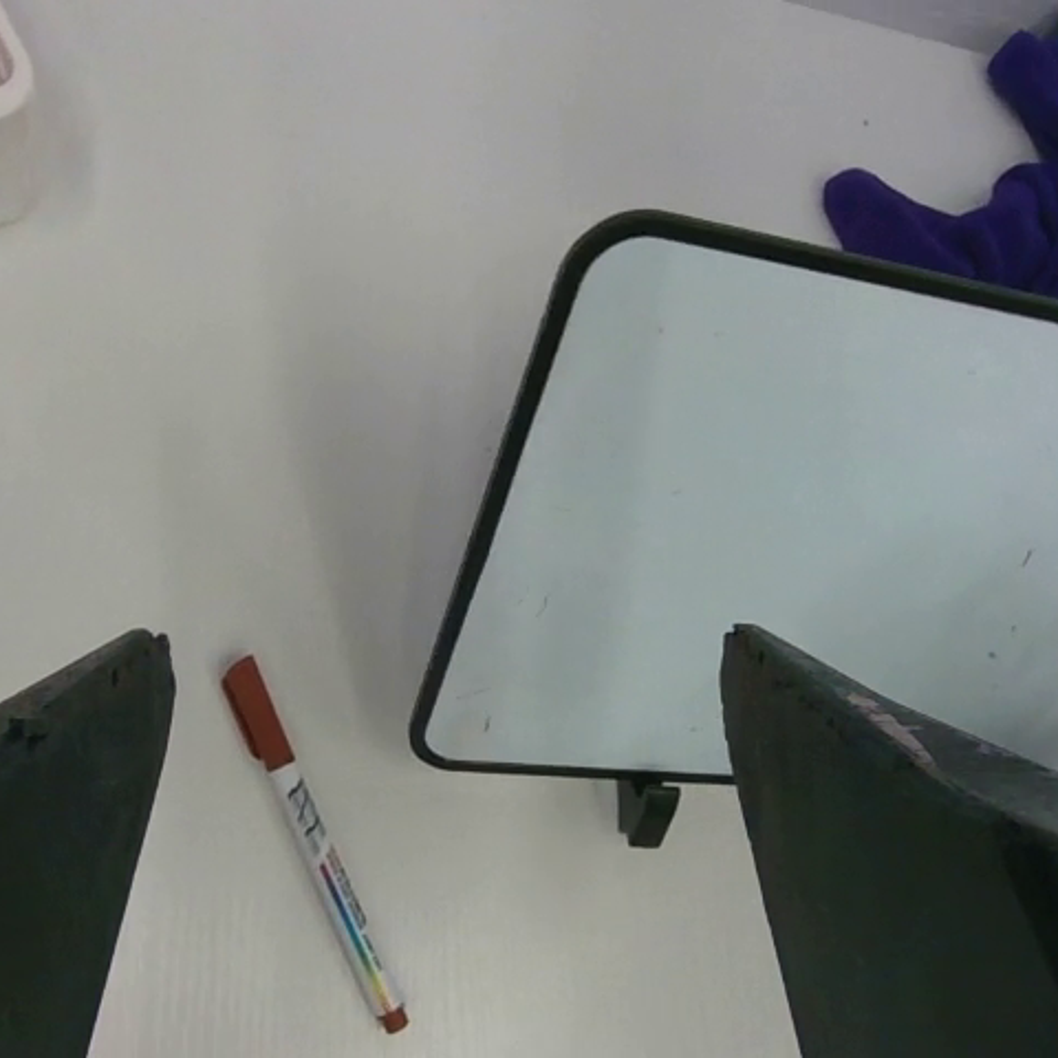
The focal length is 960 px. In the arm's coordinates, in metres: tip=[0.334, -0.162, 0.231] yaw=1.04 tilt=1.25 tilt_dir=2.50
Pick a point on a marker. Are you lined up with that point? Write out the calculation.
Marker: pixel (254, 710)
Going straight down, the gripper lands at: (255, 778)
Error right in the image ≈ -0.003 m
Error up in the image ≈ 0.023 m
Image right, in the arm's axes = (cos(yaw), sin(yaw)) = (cos(1.04), sin(1.04)) = (0.506, 0.862)
Image up, in the arm's axes = (-sin(yaw), cos(yaw)) = (-0.862, 0.506)
Move = error right × image right + error up × image up = -0.003 × (0.506, 0.862) + 0.023 × (-0.862, 0.506) = (-0.021, 0.009) m
New position = tip + move = (0.334, -0.162) + (-0.021, 0.009) = (0.313, -0.153) m
Distance to move = √((-0.021)² + 0.009²) = 0.023 m
Lined up (within 0.02 m)? 0.023 ≥ 0.02, so no
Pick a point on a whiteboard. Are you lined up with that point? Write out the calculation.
Whiteboard: pixel (849, 452)
Going straight down, the gripper lands at: (255, 778)
Error right in the image ≈ 0.149 m
Error up in the image ≈ 0.083 m
Image right, in the arm's axes = (cos(yaw), sin(yaw)) = (cos(1.04), sin(1.04)) = (0.506, 0.862)
Image up, in the arm's axes = (-sin(yaw), cos(yaw)) = (-0.862, 0.506)
Move = error right × image right + error up × image up = 0.149 × (0.506, 0.862) + 0.083 × (-0.862, 0.506) = (0.004, 0.170) m
New position = tip + move = (0.334, -0.162) + (0.004, 0.170) = (0.338, 0.008) m
Distance to move = √(0.004² + 0.170²) = 0.170 m
Lined up (within 0.02 m)? 0.170 ≥ 0.02, so no
